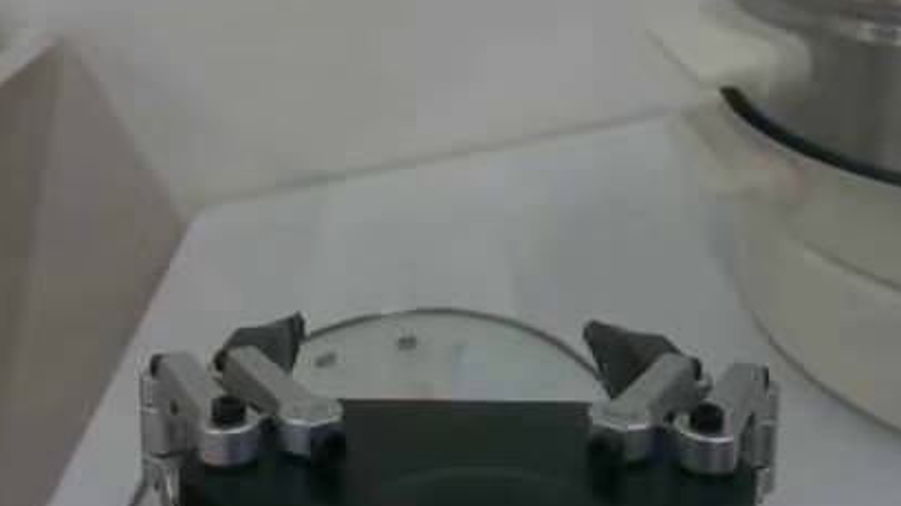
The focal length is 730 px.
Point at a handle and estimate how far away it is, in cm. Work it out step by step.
Position in the image: (736, 168)
Endpoints: (706, 188), (750, 136)
Size in the image = √((750 - 706)² + (188 - 136)²) = 68 px
Actual size ≈ 3.4 cm
Depth = focal length × actual size / size in the image = 730 × 3.4 / 68 = 36.5 cm
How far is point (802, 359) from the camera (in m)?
0.379
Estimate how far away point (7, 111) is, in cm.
68.6
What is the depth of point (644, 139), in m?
0.636
